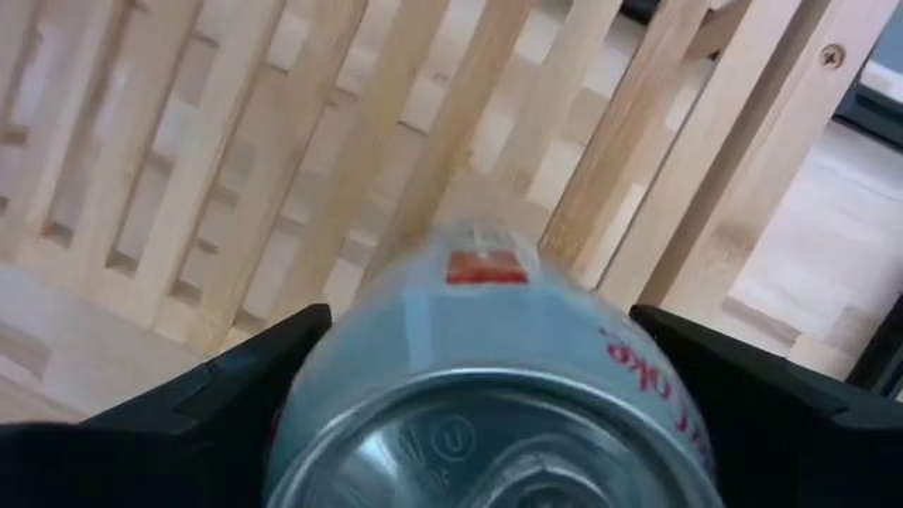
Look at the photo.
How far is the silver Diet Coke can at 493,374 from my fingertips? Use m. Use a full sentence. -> The straight-line distance between the gripper tips and the silver Diet Coke can at 493,374 is 0.050 m.
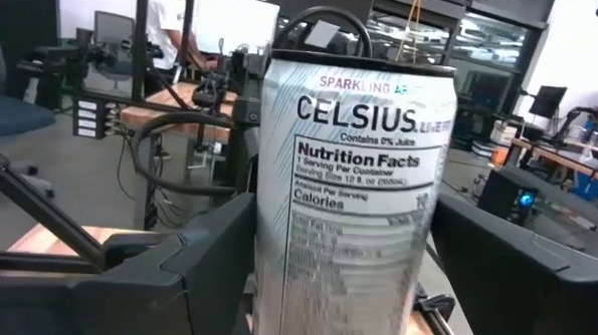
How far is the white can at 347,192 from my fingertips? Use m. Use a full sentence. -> The straight-line distance between the gripper tips and the white can at 347,192 is 0.037 m.
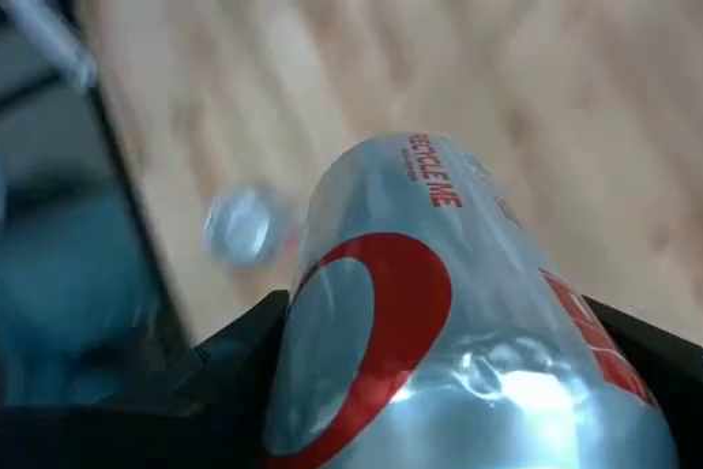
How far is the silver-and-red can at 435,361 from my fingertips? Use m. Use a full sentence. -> The straight-line distance between the gripper tips and the silver-and-red can at 435,361 is 0.048 m.
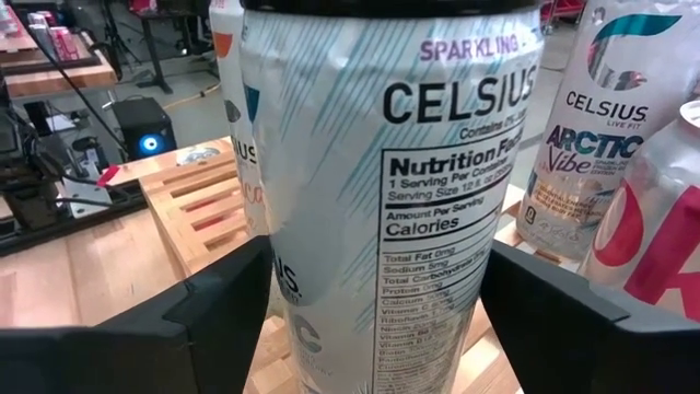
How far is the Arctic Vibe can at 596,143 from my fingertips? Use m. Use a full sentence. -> The straight-line distance between the gripper tips and the Arctic Vibe can at 596,143 is 0.148 m.
